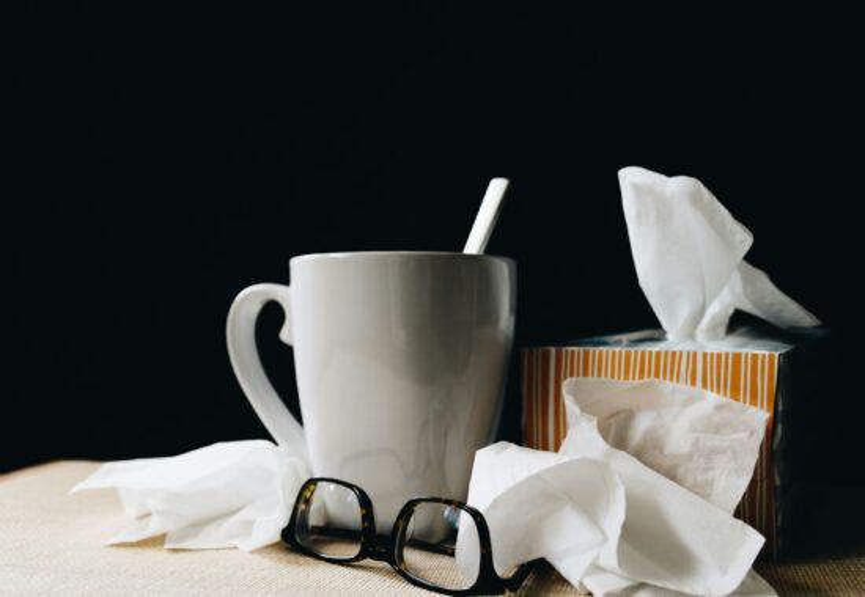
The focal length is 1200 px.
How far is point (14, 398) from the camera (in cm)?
71.0
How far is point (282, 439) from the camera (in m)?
0.56
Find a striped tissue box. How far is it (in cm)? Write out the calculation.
Pixel: (689, 366)
Edges: (522, 354), (784, 423)
Size in pixels = √((784 − 522)² + (423 − 354)²) = 271 px
Physical size ≈ 11.1 cm
Distance from the camera = focal length × physical size ÷ size in pixels = 1200 × 11.1 ÷ 271 = 49.2 cm
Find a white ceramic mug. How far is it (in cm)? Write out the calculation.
Pixel: (386, 365)
Edges: (231, 358), (505, 371)
Size in pixels = √((505 − 231)² + (371 − 358)²) = 274 px
Physical size ≈ 11.6 cm
Distance from the camera = focal length × physical size ÷ size in pixels = 1200 × 11.6 ÷ 274 = 50.8 cm
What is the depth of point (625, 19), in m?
0.64
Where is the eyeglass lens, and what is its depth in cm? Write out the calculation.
Pixel: (331, 522)
Edges: (327, 481), (334, 556)
Size in pixels = √((334 − 327)² + (556 − 481)²) = 75 px
Physical size ≈ 3.3 cm
Distance from the camera = focal length × physical size ÷ size in pixels = 1200 × 3.3 ÷ 75 = 52.8 cm
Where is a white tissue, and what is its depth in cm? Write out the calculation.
Pixel: (208, 494)
Edges: (73, 490), (299, 487)
Size in pixels = √((299 − 73)² + (490 − 487)²) = 226 px
Physical size ≈ 10.1 cm
Distance from the camera = focal length × physical size ÷ size in pixels = 1200 × 10.1 ÷ 226 = 53.6 cm
